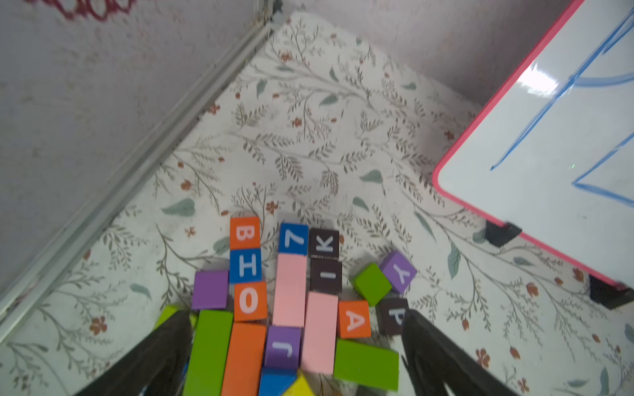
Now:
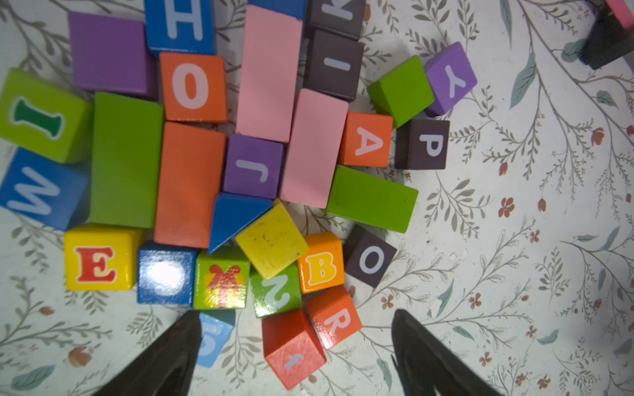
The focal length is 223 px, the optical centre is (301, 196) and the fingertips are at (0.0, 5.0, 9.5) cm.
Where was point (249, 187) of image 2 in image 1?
[280, 361]
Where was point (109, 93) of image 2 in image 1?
[206, 310]
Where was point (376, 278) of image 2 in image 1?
out of view
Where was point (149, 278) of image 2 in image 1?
out of view
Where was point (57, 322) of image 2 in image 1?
out of view
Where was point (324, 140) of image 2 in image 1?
[326, 323]
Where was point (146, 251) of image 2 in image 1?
out of view
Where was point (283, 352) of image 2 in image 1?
out of view
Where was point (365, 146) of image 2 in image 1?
[353, 323]
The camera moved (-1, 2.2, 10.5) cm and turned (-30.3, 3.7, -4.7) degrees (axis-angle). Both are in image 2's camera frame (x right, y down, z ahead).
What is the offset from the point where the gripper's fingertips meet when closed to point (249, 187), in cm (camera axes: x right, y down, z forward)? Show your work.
In image 1: (280, 361)
Lens distortion: small, but non-square pixels can throw off triangulation
Depth by eye ≈ 12.4 cm
Right of the camera = (x − centre x) × depth ÷ focal length = (249 − 301) × 12.4 ÷ 223 = -2.9 cm
Down from the camera = (y − centre y) × depth ÷ focal length = (187 − 196) × 12.4 ÷ 223 = -0.5 cm
Offset = (right, down, depth) − fingertips = (-2.9, -0.5, 12.4) − (0.0, 5.0, 9.5) = (-2.9, -5.5, 2.9) cm
Between the fingers? no
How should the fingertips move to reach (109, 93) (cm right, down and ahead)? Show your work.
In image 1: (206, 310)
Lens distortion: small
Corrected for the turn = (206, 310) rotated by (30.3, -3.7, 4.7) degrees = (195, 177)
Parallax in x = 195 − 109 = 86 px
Pixels from centre = 195 − 301 = -106 px
Depth = (focal length × move right − pixels from centre × move ahead) ÷ parallax = (223 × (-1) − (-106) × 10.5) ÷ 86 = (-223 − (-1113)) ÷ 86 = 890 ÷ 86 = 10.3 cm
Right of the camera ≈ -8.9 cm
Down from the camera ≈ -4.5 cm
Offset = (right, down, depth) − fingertips = (-8.9, -4.5, 10.3) − (0.0, 5.0, 9.5) = (-8.9, -9.5, 0.8) cm
Between the fingers? no
